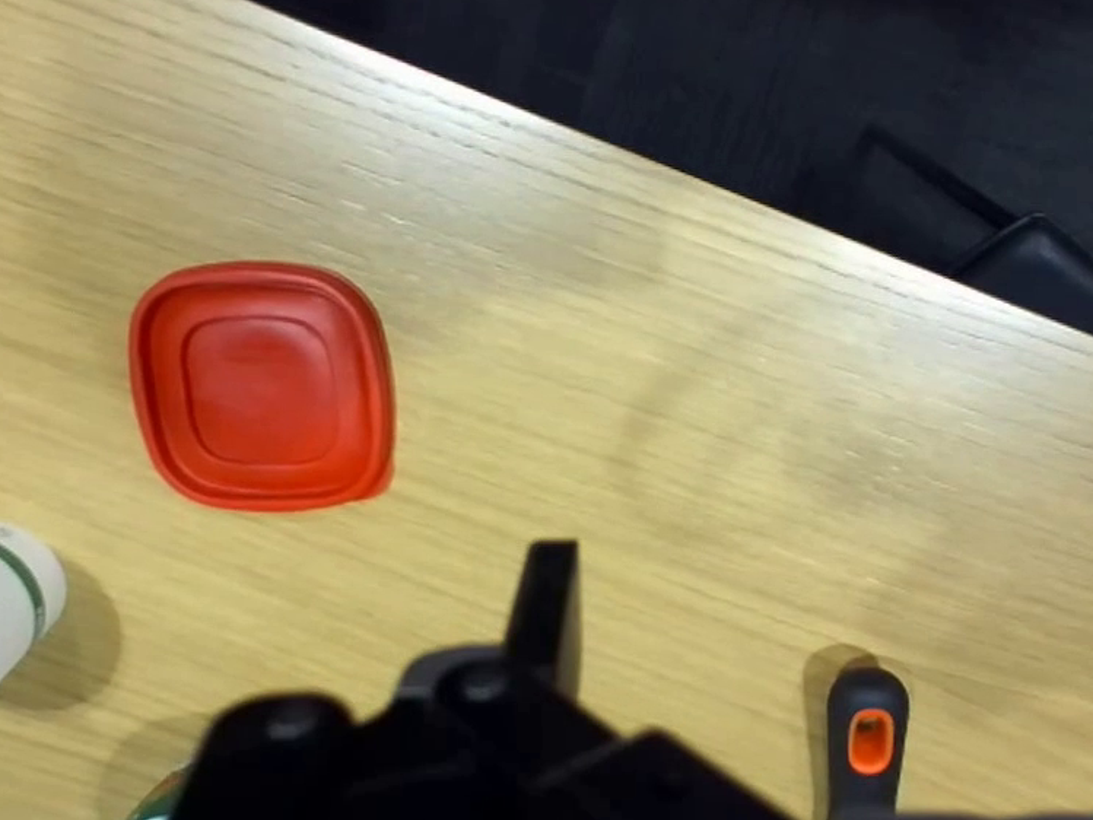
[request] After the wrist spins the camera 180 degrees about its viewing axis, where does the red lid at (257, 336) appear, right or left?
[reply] right
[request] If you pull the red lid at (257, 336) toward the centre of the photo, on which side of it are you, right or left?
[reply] right
